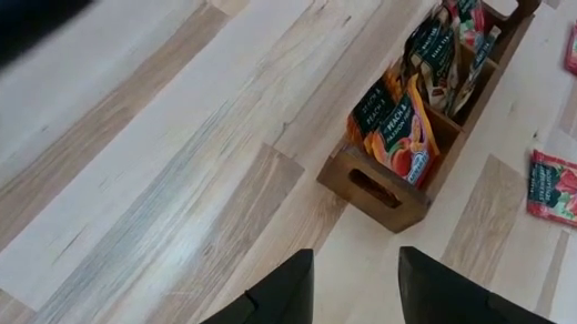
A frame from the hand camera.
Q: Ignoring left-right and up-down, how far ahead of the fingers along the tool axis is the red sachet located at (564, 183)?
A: 0.225 m.
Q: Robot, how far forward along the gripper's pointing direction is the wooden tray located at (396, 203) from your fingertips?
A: 0.149 m.
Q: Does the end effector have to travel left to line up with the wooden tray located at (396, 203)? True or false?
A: False.
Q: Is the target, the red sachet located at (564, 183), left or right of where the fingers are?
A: Right.
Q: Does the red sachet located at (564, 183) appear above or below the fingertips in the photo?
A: Above.
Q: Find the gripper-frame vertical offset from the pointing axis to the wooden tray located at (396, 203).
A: 0.034 m down.
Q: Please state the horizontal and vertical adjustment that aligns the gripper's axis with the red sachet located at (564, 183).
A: 0.212 m right; 0.042 m down.
